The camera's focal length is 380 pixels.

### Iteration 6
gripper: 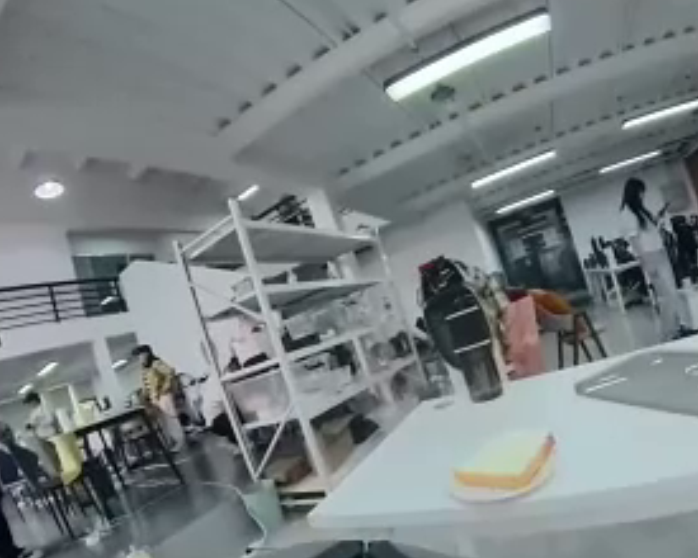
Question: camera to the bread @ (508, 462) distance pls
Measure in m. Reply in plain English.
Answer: The image puts the bread @ (508, 462) at a depth of 0.44m.

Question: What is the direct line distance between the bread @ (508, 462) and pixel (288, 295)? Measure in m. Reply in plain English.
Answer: The straight-line distance between the bread @ (508, 462) and pixel (288, 295) is 2.36m.


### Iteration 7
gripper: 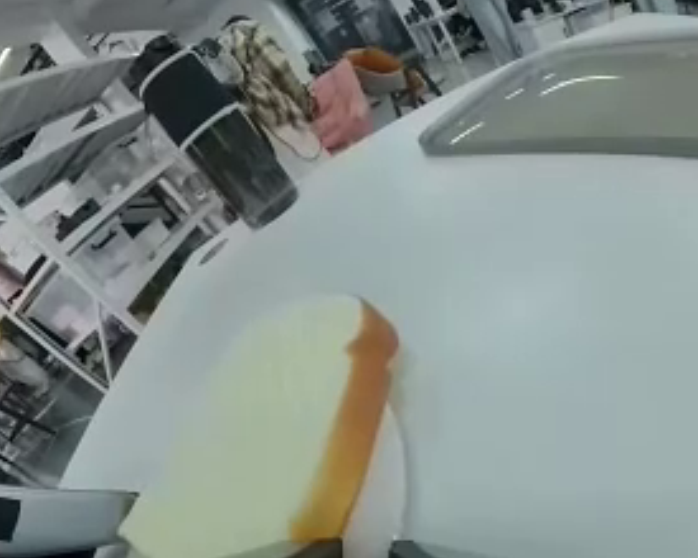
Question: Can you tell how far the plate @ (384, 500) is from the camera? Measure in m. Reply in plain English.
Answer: The range from the camera to the plate @ (384, 500) is 0.11m.

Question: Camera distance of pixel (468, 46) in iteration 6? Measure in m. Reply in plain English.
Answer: Seen from the camera, pixel (468, 46) in iteration 6 lies at a depth of 2.38m.

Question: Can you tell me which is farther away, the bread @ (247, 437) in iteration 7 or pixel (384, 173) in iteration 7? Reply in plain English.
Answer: Between the bread @ (247, 437) in iteration 7 and pixel (384, 173) in iteration 7, the object deeper in the scene is pixel (384, 173) in iteration 7.

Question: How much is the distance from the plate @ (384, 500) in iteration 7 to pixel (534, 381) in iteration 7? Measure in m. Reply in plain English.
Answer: The 3D distance between the plate @ (384, 500) in iteration 7 and pixel (534, 381) in iteration 7 comes to 0.07m.

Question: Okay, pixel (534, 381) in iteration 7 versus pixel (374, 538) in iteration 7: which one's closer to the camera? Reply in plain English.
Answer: Comparing how far pixel (534, 381) in iteration 7 and pixel (374, 538) in iteration 7 are from the camera, the nearer is pixel (374, 538) in iteration 7.

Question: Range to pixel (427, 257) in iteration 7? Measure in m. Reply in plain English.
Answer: Along the camera's viewing axis, pixel (427, 257) in iteration 7 is 0.23m out.

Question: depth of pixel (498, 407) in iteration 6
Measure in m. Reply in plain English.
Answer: The camera's distance to pixel (498, 407) in iteration 6 comes out to 0.79m.

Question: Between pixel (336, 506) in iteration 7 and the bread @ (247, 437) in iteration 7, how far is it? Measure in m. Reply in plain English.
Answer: Measured point to point, the bread @ (247, 437) in iteration 7 and pixel (336, 506) in iteration 7 are 0.05m apart.

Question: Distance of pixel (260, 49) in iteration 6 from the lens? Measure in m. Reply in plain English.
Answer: The camera sees pixel (260, 49) in iteration 6 at a depth of 2.52m.

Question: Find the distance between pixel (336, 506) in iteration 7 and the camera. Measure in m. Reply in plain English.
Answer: The camera is separated from pixel (336, 506) in iteration 7 by 0.11m.

